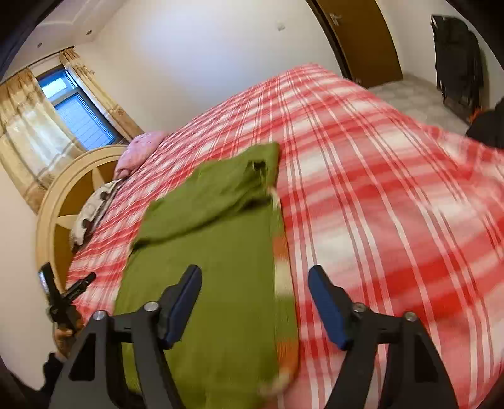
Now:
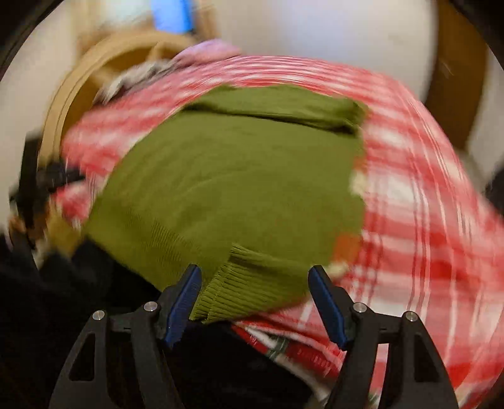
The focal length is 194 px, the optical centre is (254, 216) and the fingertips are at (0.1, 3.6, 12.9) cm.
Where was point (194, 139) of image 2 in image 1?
[148, 287]
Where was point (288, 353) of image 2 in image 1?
out of view
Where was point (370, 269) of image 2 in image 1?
[319, 360]
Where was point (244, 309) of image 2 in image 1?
out of view
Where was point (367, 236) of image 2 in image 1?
[306, 332]
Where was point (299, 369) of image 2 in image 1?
out of view
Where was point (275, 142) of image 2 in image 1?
[204, 262]
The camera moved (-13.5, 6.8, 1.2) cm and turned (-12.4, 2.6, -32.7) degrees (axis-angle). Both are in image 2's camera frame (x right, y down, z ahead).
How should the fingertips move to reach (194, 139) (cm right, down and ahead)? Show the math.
Match in image 1: (148, 287)
Lens distortion: too large to triangulate
Depth ≈ 30.3 cm
Right of the camera ≈ -10.2 cm
Down from the camera ≈ -13.3 cm
From the fingertips = (right, down, depth) - fingertips = (-10.2, -13.3, 30.3) - (0.1, 3.6, 12.9) = (-10.3, -16.9, 17.4) cm
Would closing now pinch that exact spot? no
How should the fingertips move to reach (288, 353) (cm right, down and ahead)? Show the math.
Match in image 1: out of view, so can't triangulate
Depth ≈ 12.7 cm
Right of the camera ≈ 2.8 cm
Down from the camera ≈ 11.1 cm
From the fingertips = (right, down, depth) - fingertips = (2.8, 11.1, 12.7) - (0.1, 3.6, 12.9) = (2.7, 7.5, -0.2) cm
Would closing now pinch that exact spot? no
